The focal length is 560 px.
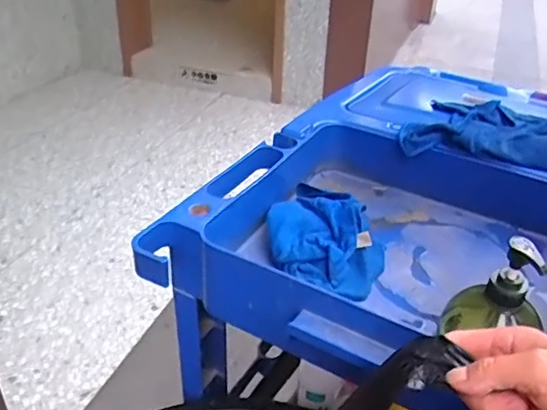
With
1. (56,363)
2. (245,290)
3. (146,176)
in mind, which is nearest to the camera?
(245,290)

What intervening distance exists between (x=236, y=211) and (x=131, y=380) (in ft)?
3.193

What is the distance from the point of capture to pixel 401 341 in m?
0.476

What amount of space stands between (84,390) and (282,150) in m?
1.109

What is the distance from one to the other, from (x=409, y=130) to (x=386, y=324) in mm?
355

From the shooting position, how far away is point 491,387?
336 mm

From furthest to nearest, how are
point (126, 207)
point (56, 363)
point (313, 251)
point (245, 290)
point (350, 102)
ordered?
point (126, 207)
point (56, 363)
point (350, 102)
point (313, 251)
point (245, 290)

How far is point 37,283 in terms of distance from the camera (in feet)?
6.097

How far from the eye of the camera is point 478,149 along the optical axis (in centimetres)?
71.4

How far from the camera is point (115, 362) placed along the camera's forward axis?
159.6cm

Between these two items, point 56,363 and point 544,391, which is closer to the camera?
point 544,391

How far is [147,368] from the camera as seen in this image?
4.859 feet

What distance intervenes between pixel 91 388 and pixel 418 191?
1.147 m

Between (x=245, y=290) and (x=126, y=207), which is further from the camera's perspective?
(x=126, y=207)

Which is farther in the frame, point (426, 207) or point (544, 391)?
point (426, 207)

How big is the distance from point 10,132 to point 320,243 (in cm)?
247.2

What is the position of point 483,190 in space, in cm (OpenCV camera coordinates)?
(27.2, -1.9, 72.6)

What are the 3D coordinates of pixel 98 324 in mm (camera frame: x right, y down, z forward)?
(-529, 363, 1706)

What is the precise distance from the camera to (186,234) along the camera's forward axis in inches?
22.45

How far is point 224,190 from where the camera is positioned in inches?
26.61

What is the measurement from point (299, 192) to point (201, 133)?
2.240 m

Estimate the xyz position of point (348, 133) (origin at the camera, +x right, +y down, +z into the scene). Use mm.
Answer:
(109, -104, 809)

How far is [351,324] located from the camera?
497mm
